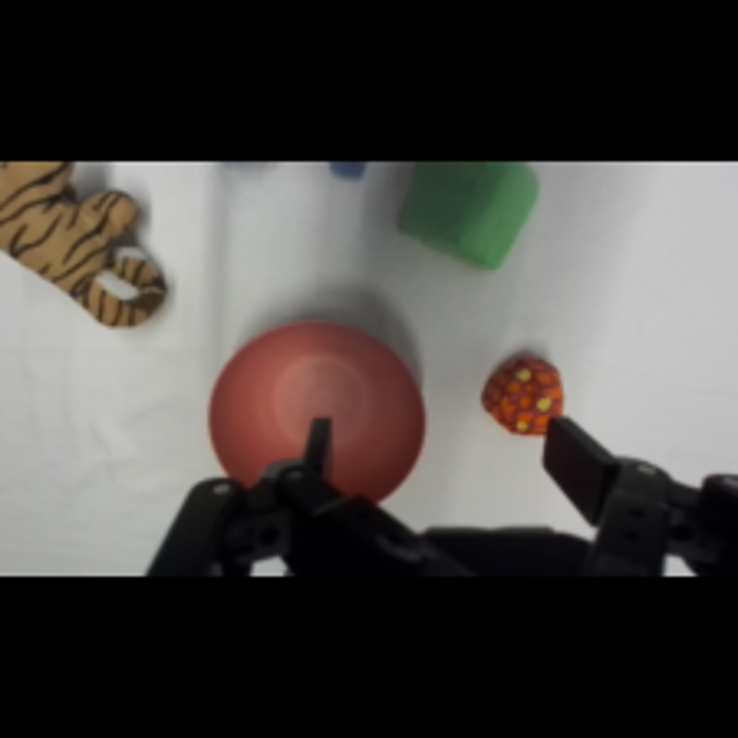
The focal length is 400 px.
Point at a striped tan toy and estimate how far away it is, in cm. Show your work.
Location: (67, 242)
Opposite edges: (47, 279), (111, 191)
Size in pixels = √((111 − 47)² + (279 − 191)²) = 109 px
True size ≈ 7.9 cm
Depth = focal length × true size ÷ size in pixels = 400 × 7.9 ÷ 109 = 29.0 cm
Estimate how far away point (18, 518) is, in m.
0.409
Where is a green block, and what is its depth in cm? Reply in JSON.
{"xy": [472, 212], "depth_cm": 29.4}
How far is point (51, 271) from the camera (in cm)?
28.6
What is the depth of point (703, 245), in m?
0.349
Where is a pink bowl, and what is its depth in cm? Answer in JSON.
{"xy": [265, 403], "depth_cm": 36.8}
